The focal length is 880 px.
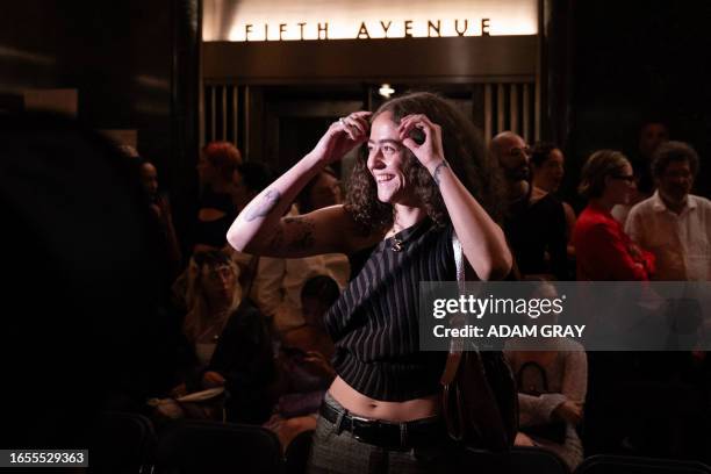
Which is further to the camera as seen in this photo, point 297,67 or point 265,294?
point 297,67

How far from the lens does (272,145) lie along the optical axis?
20.9 ft

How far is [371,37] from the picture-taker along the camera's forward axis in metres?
5.99

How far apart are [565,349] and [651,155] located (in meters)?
1.67

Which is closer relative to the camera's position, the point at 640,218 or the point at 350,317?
the point at 350,317

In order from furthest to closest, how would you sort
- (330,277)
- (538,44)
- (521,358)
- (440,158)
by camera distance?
(538,44), (330,277), (521,358), (440,158)

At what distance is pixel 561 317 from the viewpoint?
310 cm

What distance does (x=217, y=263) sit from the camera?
3.62m

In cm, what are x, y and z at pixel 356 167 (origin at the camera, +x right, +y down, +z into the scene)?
(0, -14, 176)

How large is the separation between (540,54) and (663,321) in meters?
2.82

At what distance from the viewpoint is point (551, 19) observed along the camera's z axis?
17.6 feet

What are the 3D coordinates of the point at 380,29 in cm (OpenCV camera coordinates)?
(17, -141, 600)

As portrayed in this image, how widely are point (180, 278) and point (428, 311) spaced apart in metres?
2.54

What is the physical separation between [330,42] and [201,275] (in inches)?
110

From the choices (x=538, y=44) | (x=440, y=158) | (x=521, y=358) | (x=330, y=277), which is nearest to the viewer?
(x=440, y=158)

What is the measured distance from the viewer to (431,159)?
154cm

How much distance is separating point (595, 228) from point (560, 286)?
0.31 m

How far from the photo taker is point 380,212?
169cm

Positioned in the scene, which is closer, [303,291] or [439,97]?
[439,97]

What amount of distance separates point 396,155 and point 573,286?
72.1 inches

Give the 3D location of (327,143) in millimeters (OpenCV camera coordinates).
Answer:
(-53, -175, 1649)

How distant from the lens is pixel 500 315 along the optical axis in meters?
2.53

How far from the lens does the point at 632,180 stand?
3.50m
